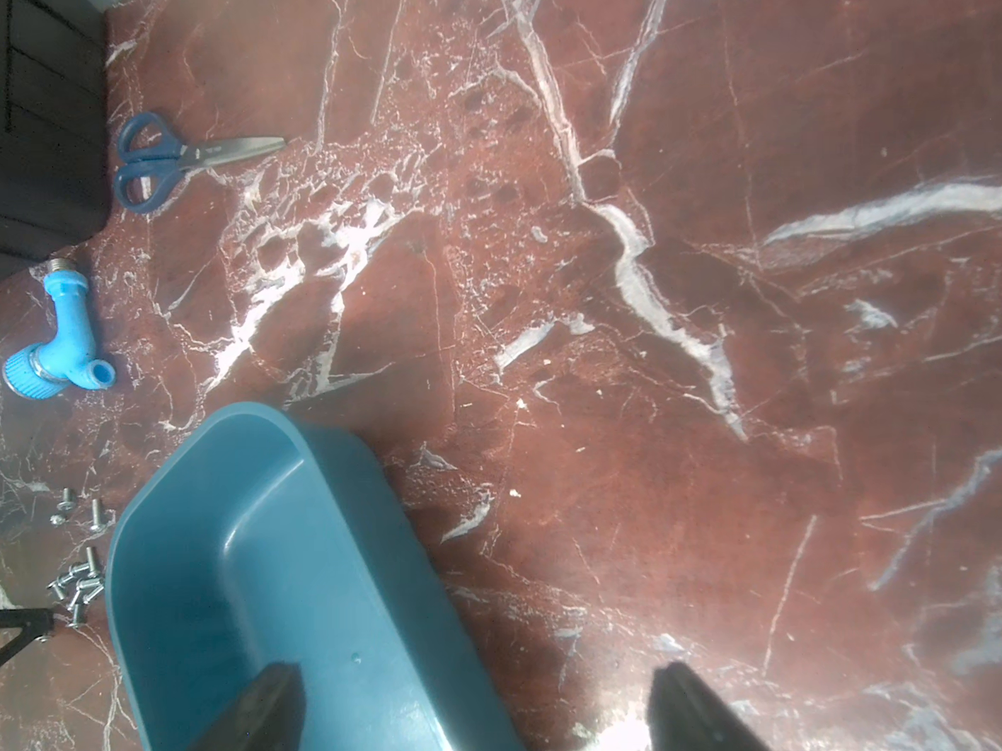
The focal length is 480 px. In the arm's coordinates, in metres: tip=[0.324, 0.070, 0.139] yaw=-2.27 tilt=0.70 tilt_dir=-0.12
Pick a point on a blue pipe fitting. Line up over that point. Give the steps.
Blue pipe fitting: pixel (56, 363)
Where the gripper would land: (597, 567)
Offset right in the image: about -0.403 m
Offset up in the image: about 0.112 m
Image right, in the arm's axes = (cos(yaw), sin(yaw)) = (cos(-2.27), sin(-2.27)) = (-0.644, -0.765)
Image up, in the arm's axes = (-sin(yaw), cos(yaw)) = (0.765, -0.644)
Move = offset right * image right + offset up * image up = -0.403 * (-0.644, -0.765) + 0.112 * (0.765, -0.644) = (0.345, 0.236) m
Goal = tip + move = (0.324, 0.070) + (0.345, 0.236) = (0.669, 0.306) m
Distance to move = sqrt(0.345^2 + 0.236^2) = 0.418 m
Lined up before the move (within 0.02 m)? 0.418 >= 0.02, so no
